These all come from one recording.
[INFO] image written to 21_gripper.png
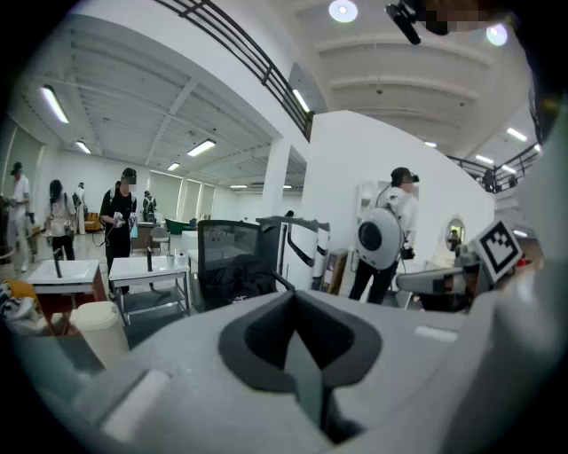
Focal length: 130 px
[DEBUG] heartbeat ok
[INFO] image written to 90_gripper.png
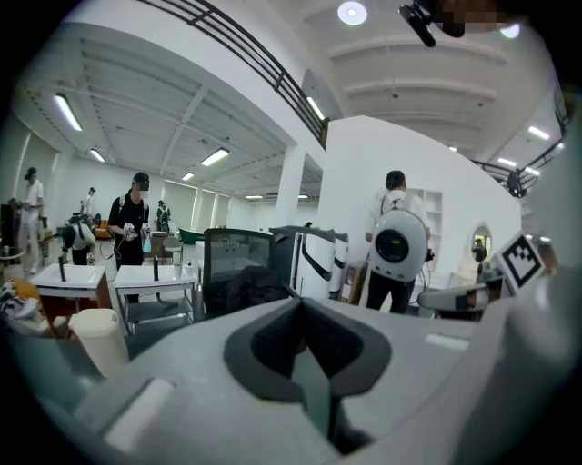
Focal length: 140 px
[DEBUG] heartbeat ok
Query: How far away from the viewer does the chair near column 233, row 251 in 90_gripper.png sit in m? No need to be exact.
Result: roughly 0.9 m
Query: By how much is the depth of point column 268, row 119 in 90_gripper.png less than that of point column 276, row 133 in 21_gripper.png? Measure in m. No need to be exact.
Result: 0.4 m
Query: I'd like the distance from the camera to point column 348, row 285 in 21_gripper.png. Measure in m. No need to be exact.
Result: roughly 1.8 m
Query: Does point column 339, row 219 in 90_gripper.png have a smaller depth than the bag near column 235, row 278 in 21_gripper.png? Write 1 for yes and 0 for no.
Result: 0
